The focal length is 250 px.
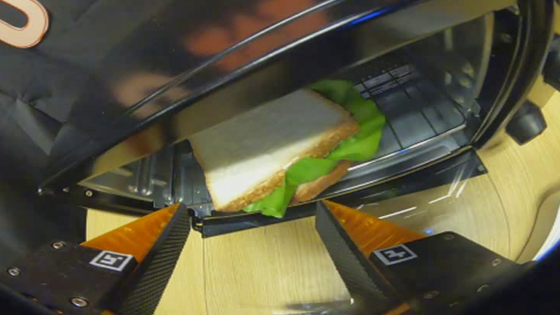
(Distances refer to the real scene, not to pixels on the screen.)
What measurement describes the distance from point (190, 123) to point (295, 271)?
0.19 metres

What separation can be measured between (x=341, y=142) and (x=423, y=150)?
0.252 ft

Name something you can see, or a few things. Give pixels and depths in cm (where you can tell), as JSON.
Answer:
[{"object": "glass door", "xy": [443, 197]}, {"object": "sandwich", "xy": [274, 146], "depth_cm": 16.0}, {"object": "open oven", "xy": [289, 11]}, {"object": "table", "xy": [552, 157]}]

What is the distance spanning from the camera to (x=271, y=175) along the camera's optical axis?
0.15 meters

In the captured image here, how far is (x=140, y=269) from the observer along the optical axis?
0.08 meters

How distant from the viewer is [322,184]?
0.15 m

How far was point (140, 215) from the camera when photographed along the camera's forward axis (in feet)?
0.70

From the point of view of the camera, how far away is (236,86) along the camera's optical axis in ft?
0.23

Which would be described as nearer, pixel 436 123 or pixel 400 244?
pixel 400 244

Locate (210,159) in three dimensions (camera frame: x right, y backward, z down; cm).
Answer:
(-5.1, -18.2, 0.2)

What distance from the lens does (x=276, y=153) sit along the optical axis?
157 millimetres

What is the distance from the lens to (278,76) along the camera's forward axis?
0.226 ft

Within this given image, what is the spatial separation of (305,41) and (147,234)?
0.11 meters

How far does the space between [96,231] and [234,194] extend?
491 millimetres

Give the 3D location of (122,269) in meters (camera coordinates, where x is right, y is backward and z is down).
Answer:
(-0.051, -0.066, 0.047)

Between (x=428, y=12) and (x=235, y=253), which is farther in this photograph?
(x=235, y=253)

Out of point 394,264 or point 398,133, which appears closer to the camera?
point 394,264

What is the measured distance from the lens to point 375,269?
0.253 feet
